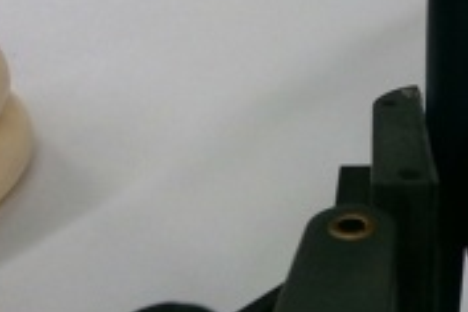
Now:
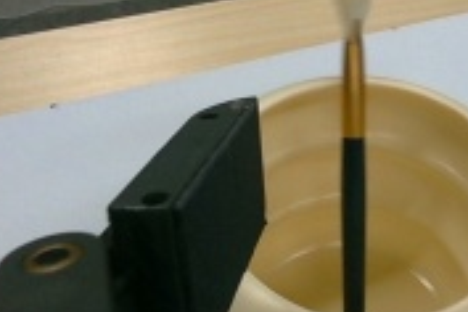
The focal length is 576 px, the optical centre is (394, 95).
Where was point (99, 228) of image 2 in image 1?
out of view
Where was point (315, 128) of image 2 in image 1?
out of view
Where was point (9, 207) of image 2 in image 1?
out of view
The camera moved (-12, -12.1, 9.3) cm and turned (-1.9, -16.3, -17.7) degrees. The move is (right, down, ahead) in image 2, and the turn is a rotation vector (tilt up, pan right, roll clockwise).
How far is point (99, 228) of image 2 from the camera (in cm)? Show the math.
In image 1: out of view, so can't triangulate
Depth ≈ 24.0 cm
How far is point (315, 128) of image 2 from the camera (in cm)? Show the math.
In image 1: out of view, so can't triangulate
Depth ≈ 18.9 cm
